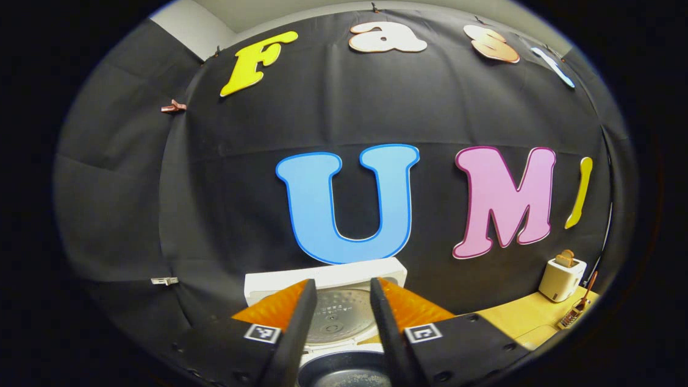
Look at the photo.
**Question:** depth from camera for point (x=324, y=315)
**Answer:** Point (x=324, y=315) lies at roughly 9.6in from the camera.

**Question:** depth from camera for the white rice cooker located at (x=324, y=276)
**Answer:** The white rice cooker located at (x=324, y=276) lies at roughly 9.0in from the camera.

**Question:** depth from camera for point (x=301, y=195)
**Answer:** Point (x=301, y=195) lies at roughly 17.7in from the camera.

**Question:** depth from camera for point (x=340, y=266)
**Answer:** Point (x=340, y=266) lies at roughly 10.0in from the camera.

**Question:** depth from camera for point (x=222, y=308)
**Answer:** Point (x=222, y=308) lies at roughly 19.3in from the camera.

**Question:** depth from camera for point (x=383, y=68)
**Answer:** Point (x=383, y=68) lies at roughly 15.8in from the camera.

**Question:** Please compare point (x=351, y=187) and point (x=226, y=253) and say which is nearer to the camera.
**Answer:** In the comparison between point (x=351, y=187) and point (x=226, y=253), the closer to the camera is point (x=351, y=187).

